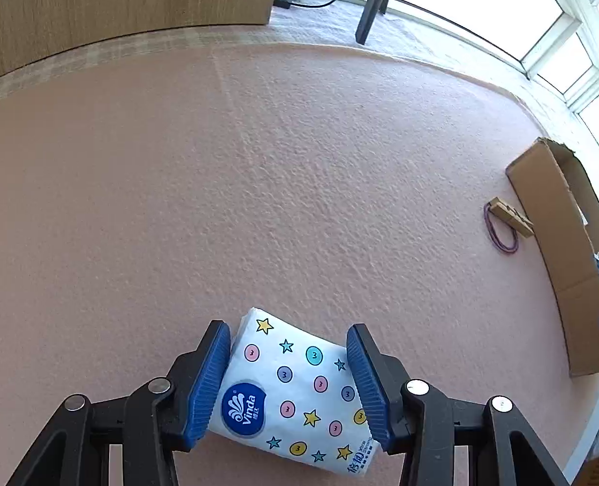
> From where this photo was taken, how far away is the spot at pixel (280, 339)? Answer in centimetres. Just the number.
11.2
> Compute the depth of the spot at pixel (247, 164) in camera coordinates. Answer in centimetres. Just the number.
17.4
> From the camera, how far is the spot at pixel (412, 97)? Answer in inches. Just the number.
10.6
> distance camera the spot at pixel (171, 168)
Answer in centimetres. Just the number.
15.8
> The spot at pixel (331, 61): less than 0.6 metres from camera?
Yes
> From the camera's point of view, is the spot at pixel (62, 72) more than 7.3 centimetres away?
Yes
